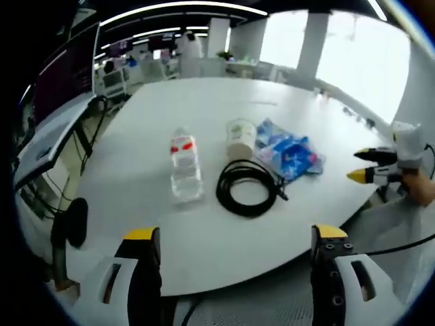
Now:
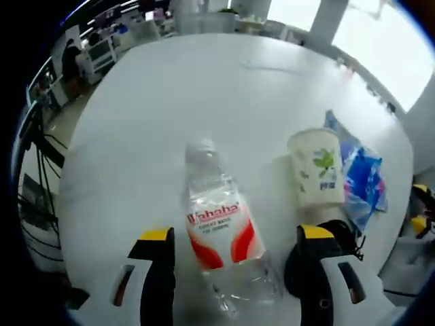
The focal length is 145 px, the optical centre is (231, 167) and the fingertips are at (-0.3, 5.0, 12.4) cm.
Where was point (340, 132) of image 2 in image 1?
[275, 129]
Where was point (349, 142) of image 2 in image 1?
[282, 134]
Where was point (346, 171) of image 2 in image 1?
[272, 146]
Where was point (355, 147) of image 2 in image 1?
[286, 135]
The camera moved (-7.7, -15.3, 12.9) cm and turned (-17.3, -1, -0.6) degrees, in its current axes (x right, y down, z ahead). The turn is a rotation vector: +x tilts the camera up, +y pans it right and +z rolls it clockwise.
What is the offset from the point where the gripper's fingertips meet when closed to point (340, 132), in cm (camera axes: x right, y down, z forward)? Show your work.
Match in image 1: (275, 129)
Lens distortion: too large to triangulate
Depth ~ 21.9 cm
Right of the camera ~ 21.4 cm
Down from the camera ~ -6.9 cm
Offset = (right, down, depth) - fingertips = (21.4, -6.9, 21.9) - (-0.3, 5.0, 12.4) = (21.7, -11.9, 9.5) cm
Would closing now pinch that exact spot? no
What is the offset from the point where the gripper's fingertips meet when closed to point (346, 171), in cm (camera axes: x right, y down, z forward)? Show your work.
Match in image 1: (272, 146)
Lens distortion: large, but it has little effect on this depth
Corrected for the turn = (272, 146) rotated by (17.3, 1, 0.6) degrees = (279, 98)
Shift in y = 98 - 171 = -73 px
Pixels from centre = 98 - 167 = -69 px
Depth = (focal length * move down - pixels from centre * move ahead) / shift = (145 * (-15.3) - (-69) * 12.9) / (-73) = (-2218.5 - (-890.1)) / (-73) = -1328.4 / (-73) = 18.2 cm
Right of the camera ~ 18.8 cm
Down from the camera ~ 0.7 cm
Offset = (right, down, depth) - fingertips = (18.8, 0.7, 18.2) - (-0.3, 5.0, 12.4) = (19.1, -4.3, 5.8) cm
Would closing now pinch that exact spot? no
